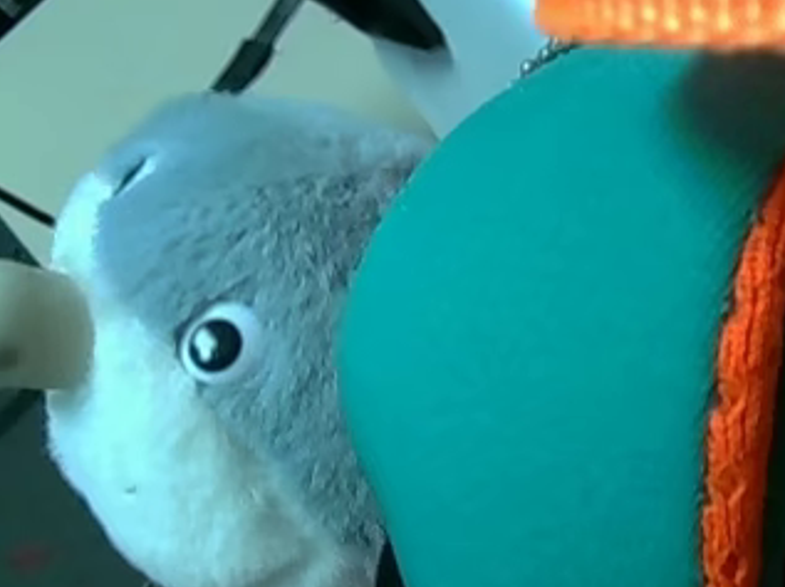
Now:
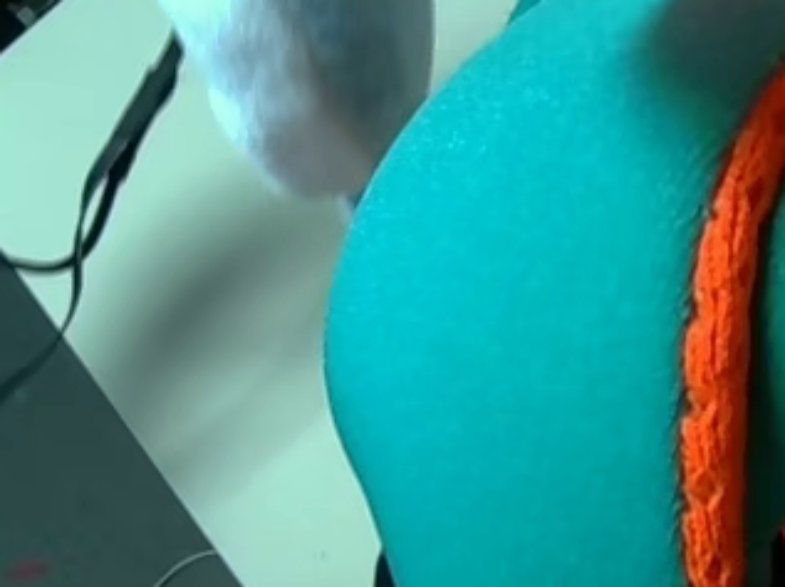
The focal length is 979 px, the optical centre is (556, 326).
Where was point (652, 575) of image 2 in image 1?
moved
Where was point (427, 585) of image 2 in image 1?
on the gripper
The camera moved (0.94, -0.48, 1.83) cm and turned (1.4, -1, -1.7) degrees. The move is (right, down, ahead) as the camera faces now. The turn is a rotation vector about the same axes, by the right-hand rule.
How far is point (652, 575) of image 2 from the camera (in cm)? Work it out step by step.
Same point in image 1: it moved, so can't triangulate
Depth by eye ≈ 7.2 cm
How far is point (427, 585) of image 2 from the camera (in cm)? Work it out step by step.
Same point in image 1: it moves with the camera, so can't triangulate
Depth by eye ≈ 8.0 cm
